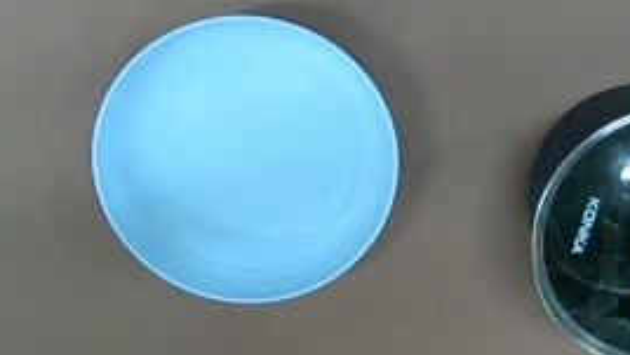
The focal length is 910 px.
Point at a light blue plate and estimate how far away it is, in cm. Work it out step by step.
Position in the image: (245, 146)
Edges: (92, 159), (398, 159)
Apparent size = 398 - 92 = 306 px
Physical size ~ 20.0 cm
Distance = focal length * physical size / apparent size = 910 * 20.0 / 306 = 59.5 cm
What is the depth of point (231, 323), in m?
0.644
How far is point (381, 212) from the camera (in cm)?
59.9
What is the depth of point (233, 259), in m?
0.624
